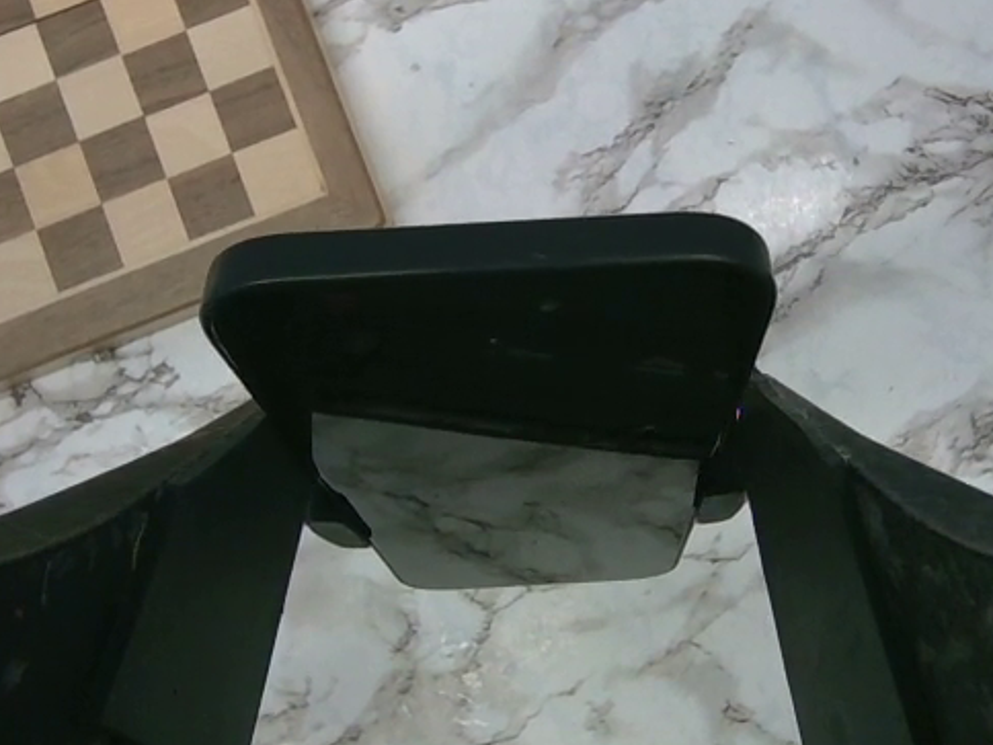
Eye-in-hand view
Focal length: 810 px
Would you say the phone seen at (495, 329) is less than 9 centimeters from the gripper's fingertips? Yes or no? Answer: Yes.
